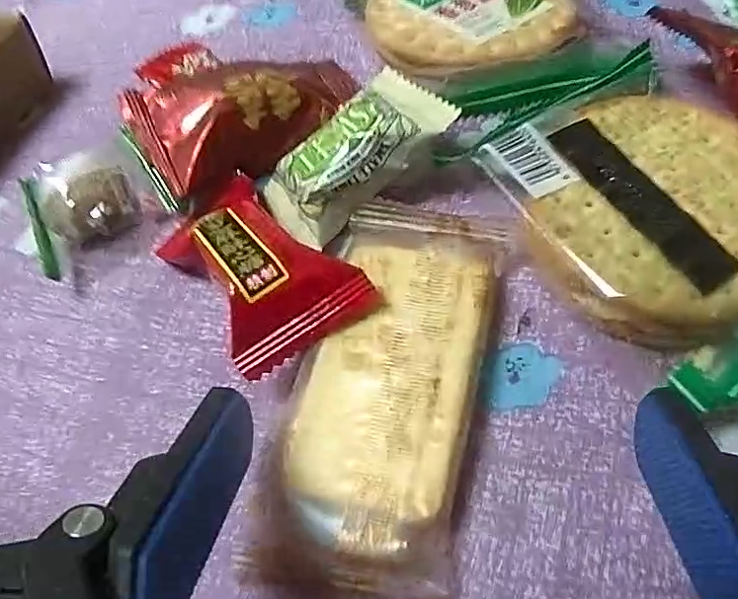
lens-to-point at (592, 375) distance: 0.130m
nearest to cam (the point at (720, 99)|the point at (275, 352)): the point at (275, 352)
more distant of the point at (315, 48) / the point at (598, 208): the point at (315, 48)
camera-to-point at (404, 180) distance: 0.166m
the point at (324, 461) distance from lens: 0.121m
